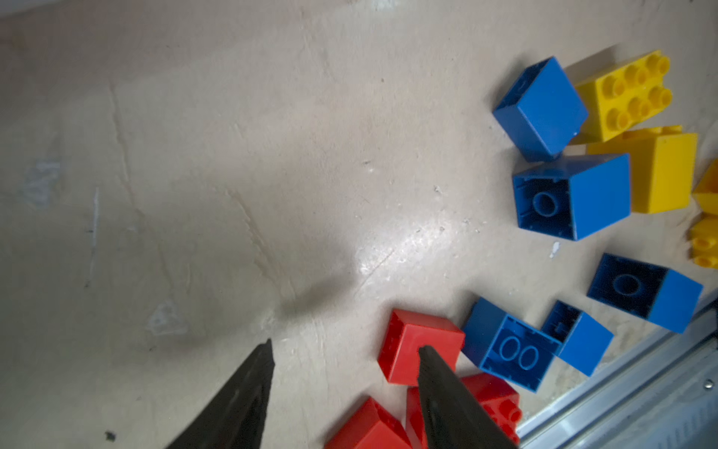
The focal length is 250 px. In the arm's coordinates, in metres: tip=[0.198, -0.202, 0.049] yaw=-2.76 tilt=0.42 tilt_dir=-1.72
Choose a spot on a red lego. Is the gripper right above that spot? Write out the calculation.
Red lego: at (415, 329)
Going straight down, the gripper lands at: (329, 314)
Offset right in the image: about 0.043 m
Offset up in the image: about -0.006 m
Image right, in the arm's axes = (cos(yaw), sin(yaw)) = (cos(-2.76), sin(-2.76)) = (-0.928, -0.372)
Image up, in the arm's axes = (-sin(yaw), cos(yaw)) = (0.372, -0.928)
Move = offset right * image right + offset up * image up = 0.043 * (-0.928, -0.372) + (-0.006) * (0.372, -0.928) = (-0.042, -0.010) m
Target = tip + move = (0.198, -0.202) + (-0.042, -0.010) = (0.156, -0.212) m
Length of the move = sqrt((-0.042)^2 + (-0.010)^2) = 0.043 m
Lined up (within 0.02 m)? 0.043 >= 0.02, so no
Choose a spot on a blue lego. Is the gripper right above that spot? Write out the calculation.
Blue lego: at (572, 194)
Going straight down, the gripper lands at: (329, 314)
Offset right in the image: about 0.114 m
Offset up in the image: about 0.059 m
Image right, in the arm's axes = (cos(yaw), sin(yaw)) = (cos(-2.76), sin(-2.76)) = (-0.928, -0.372)
Image up, in the arm's axes = (-sin(yaw), cos(yaw)) = (0.372, -0.928)
Move = offset right * image right + offset up * image up = 0.114 * (-0.928, -0.372) + 0.059 * (0.372, -0.928) = (-0.084, -0.097) m
Target = tip + move = (0.198, -0.202) + (-0.084, -0.097) = (0.114, -0.299) m
Length of the move = sqrt((-0.084)^2 + (-0.097)^2) = 0.128 m
Lined up (within 0.02 m)? 0.128 >= 0.02, so no
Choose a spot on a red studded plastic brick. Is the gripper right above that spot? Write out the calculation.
Red studded plastic brick: at (490, 388)
Going straight down, the gripper lands at: (329, 314)
Offset right in the image: about 0.095 m
Offset up in the image: about -0.050 m
Image right, in the arm's axes = (cos(yaw), sin(yaw)) = (cos(-2.76), sin(-2.76)) = (-0.928, -0.372)
Image up, in the arm's axes = (-sin(yaw), cos(yaw)) = (0.372, -0.928)
Move = offset right * image right + offset up * image up = 0.095 * (-0.928, -0.372) + (-0.050) * (0.372, -0.928) = (-0.107, 0.011) m
Target = tip + move = (0.198, -0.202) + (-0.107, 0.011) = (0.091, -0.191) m
Length of the move = sqrt((-0.107)^2 + 0.011^2) = 0.108 m
Lined up (within 0.02 m)? 0.108 >= 0.02, so no
